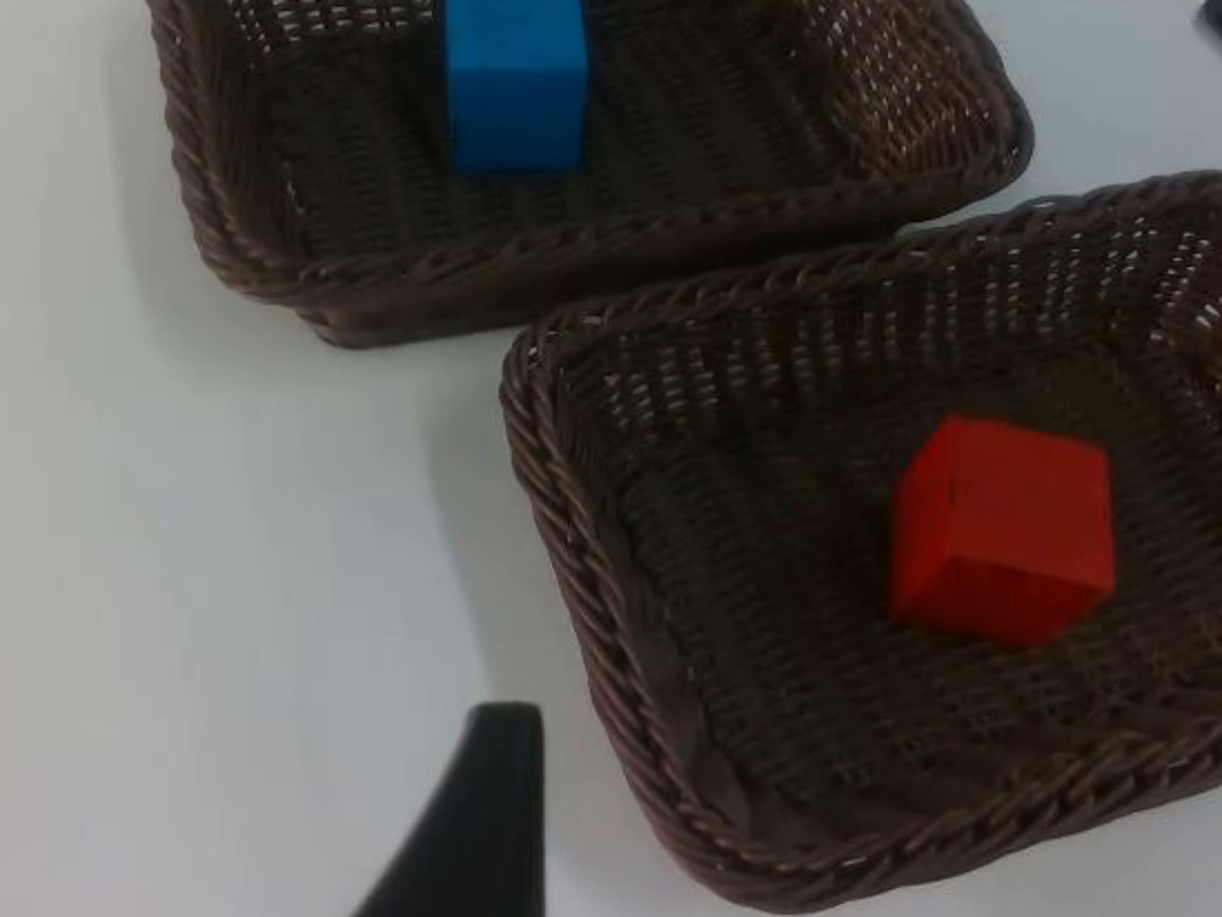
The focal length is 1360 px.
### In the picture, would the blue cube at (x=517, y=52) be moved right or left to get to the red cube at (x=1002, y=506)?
Right.

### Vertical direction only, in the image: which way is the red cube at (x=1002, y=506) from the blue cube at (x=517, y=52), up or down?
Down.

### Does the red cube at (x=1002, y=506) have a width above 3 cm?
Yes.

